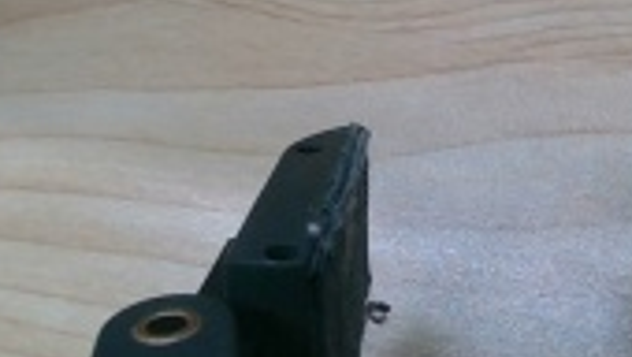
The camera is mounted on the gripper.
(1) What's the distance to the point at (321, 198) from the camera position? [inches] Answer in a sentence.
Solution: The point at (321, 198) sits 3.3 inches from the camera.
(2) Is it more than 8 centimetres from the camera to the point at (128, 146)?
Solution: Yes
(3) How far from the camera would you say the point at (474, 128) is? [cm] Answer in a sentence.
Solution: The camera sees the point at (474, 128) at a depth of 13.2 centimetres.
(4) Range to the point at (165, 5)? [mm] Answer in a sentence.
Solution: From where the picture was taken, the point at (165, 5) is about 166 millimetres away.
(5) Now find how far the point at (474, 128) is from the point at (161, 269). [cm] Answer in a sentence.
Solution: The real-world distance between the point at (161, 269) and the point at (474, 128) is approximately 5.5 centimetres.
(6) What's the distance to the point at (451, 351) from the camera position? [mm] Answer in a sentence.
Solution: The distance from the camera to the point at (451, 351) is 114 millimetres.
